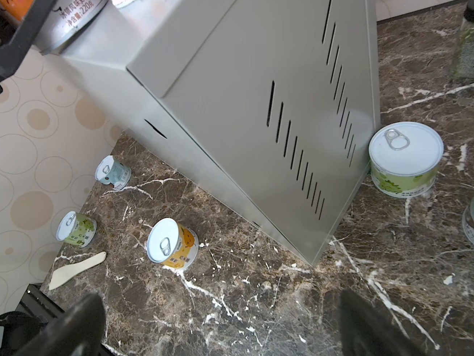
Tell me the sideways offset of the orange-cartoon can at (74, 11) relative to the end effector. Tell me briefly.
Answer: Estimate: 102 millimeters to the left.
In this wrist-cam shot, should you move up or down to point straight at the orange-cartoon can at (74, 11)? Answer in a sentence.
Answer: Move up in the image.
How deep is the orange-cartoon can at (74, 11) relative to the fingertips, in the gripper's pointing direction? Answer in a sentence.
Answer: It's 141 millimeters.
